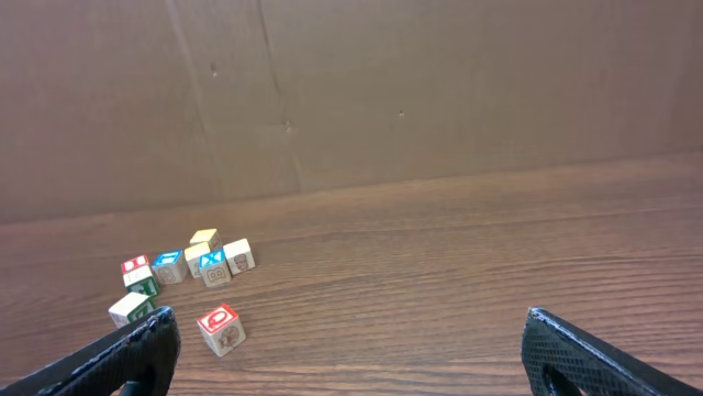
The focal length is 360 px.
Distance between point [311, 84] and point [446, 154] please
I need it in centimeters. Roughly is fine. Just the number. 25
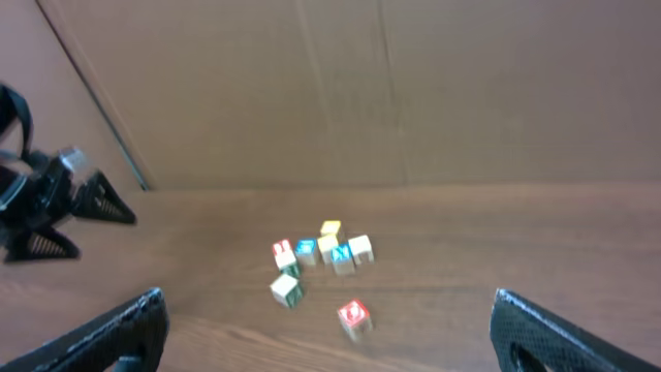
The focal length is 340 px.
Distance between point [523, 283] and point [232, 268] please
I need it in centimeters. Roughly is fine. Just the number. 45
